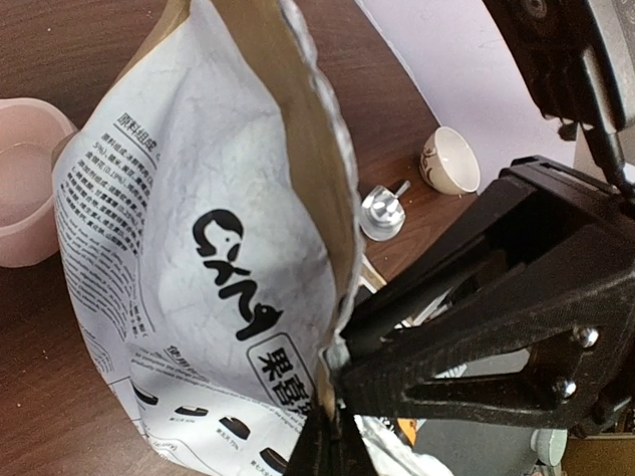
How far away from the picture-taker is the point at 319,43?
0.52 meters

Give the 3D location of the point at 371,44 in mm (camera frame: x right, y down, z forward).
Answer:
(106, -389, 599)

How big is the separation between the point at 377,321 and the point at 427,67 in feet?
2.35

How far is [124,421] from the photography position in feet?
0.80

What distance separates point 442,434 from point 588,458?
250.4 cm

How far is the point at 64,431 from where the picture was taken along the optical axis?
0.688 ft

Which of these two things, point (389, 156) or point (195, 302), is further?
point (389, 156)

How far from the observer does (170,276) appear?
98 mm

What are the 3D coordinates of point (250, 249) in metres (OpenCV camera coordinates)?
(-0.019, 0.003, 0.096)

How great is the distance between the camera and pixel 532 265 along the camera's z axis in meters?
0.07

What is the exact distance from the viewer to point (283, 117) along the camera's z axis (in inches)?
3.48

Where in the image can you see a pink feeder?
[22,183]

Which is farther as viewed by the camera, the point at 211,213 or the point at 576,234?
the point at 211,213

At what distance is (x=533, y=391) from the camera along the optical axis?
0.08 metres

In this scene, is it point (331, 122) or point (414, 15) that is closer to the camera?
point (331, 122)

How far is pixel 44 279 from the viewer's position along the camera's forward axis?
9.46 inches

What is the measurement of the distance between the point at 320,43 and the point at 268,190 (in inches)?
20.98

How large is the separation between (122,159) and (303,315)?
0.09m
